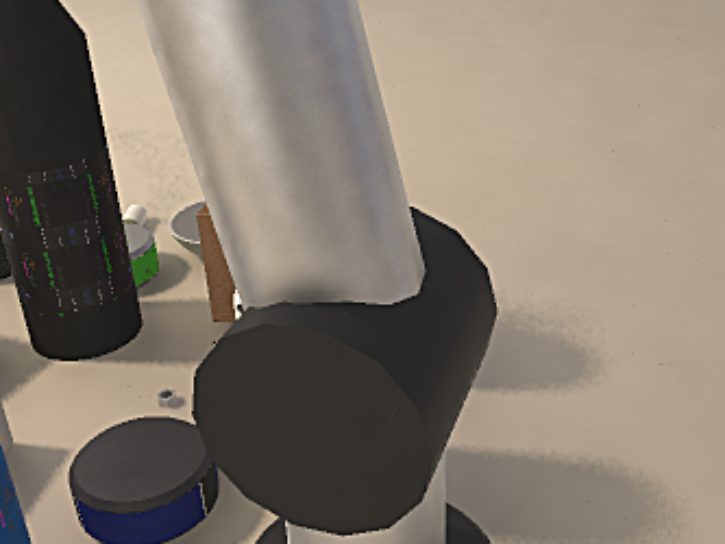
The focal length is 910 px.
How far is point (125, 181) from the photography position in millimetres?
1010

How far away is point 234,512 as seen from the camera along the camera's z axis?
1.774 feet

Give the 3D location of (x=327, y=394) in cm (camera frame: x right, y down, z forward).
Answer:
(-1.3, 4.5, 33.3)

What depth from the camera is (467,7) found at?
1657 millimetres

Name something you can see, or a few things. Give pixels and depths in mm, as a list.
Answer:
- can (144, 481): 516 mm

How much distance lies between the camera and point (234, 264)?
1.149 feet

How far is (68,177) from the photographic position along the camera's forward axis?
2.072ft

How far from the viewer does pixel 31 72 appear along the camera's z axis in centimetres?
59.2

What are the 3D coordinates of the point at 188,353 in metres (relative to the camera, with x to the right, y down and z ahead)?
(-0.133, 0.063, 0.696)

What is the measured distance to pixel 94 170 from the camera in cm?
64.6

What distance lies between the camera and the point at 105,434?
55.7cm
